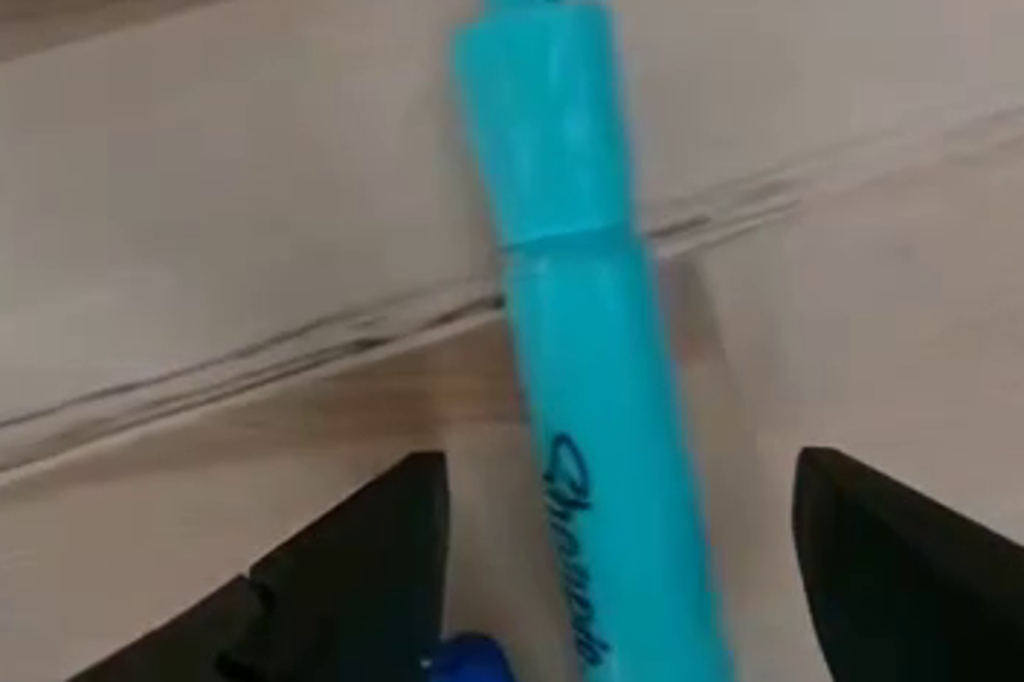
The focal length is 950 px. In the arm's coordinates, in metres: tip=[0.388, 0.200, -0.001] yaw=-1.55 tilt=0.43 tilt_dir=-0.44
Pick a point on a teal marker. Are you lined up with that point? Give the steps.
Teal marker: at (599, 500)
Going straight down, the gripper lands at: (634, 485)
Gap right in the image ≈ -0.005 m
Gap up in the image ≈ -0.001 m
Image right, in the arm's axes = (cos(yaw), sin(yaw)) = (cos(-1.55), sin(-1.55)) = (0.021, -1.000)
Image up, in the arm's axes = (-sin(yaw), cos(yaw)) = (1.000, 0.021)
Move = gap right × image right + gap up × image up = -0.005 × (0.021, -1.000) + (-0.001) × (1.000, 0.021) = (-0.001, 0.005) m
Goal = tip + move = (0.388, 0.200) + (-0.001, 0.005) = (0.387, 0.205) m
Distance to move = √((-0.001)² + 0.005²) = 0.005 m
Lined up (within 0.02 m)? 0.005 < 0.02, so yes
